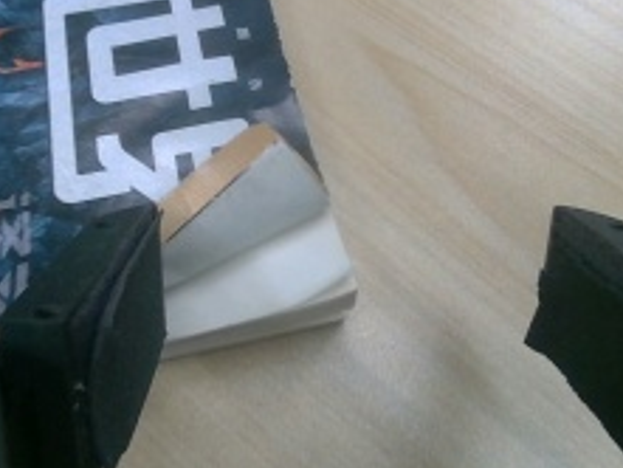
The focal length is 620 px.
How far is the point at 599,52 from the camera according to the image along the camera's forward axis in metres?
0.161

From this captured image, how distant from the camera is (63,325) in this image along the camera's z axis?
6.3cm

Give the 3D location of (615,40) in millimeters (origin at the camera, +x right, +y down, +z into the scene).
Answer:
(81, -52, 163)

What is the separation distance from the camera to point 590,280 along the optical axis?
0.081 m

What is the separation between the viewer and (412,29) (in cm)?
15.8

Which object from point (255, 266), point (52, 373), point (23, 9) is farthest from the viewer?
point (23, 9)

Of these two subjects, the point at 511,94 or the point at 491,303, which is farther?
the point at 511,94

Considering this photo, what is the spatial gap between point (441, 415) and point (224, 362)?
4.3 cm

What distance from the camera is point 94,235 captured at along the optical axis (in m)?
0.083

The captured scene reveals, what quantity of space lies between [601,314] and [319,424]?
0.059 m

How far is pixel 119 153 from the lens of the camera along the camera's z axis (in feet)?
0.424

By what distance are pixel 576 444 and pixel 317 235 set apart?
0.064 metres

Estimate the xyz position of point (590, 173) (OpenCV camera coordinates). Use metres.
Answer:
(0.066, -0.015, 0.146)

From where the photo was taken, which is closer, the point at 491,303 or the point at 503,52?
the point at 491,303

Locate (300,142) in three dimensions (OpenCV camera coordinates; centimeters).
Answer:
(-0.3, -2.0, 13.2)

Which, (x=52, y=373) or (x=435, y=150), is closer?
(x=52, y=373)

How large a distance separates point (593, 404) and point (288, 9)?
0.118 meters

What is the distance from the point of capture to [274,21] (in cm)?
14.5

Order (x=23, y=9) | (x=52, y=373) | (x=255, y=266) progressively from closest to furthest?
(x=52, y=373), (x=255, y=266), (x=23, y=9)

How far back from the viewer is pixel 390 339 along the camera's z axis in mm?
126

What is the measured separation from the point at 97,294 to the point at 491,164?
0.103m

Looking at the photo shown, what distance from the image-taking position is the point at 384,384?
122mm

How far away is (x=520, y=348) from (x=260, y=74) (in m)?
0.082
